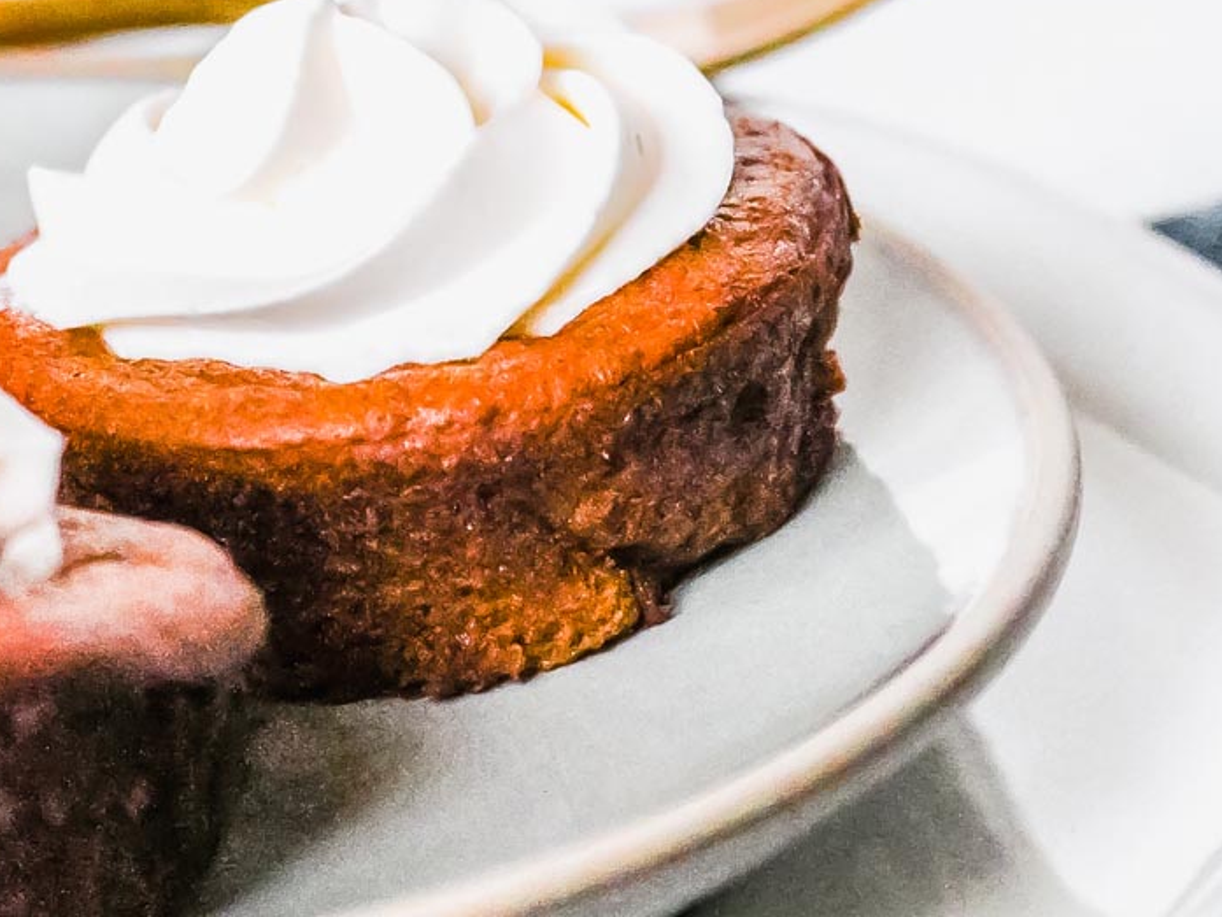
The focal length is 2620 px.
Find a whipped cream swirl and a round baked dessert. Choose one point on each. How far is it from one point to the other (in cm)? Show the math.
Whipped cream swirl: pixel (379, 183), depth ≈ 19.8 cm
Round baked dessert: pixel (435, 335), depth ≈ 19.2 cm
Offset in the image plane ≈ 1.2 cm
Depth offset = 19.8 - 19.2 = 0.6 cm
Distance = √(offset in the image plane² + depth offset²) = √(1.2² + 0.6²) = 1.3 cm
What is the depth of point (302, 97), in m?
0.20
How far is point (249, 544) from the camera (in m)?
0.19
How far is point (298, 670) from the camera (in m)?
0.20
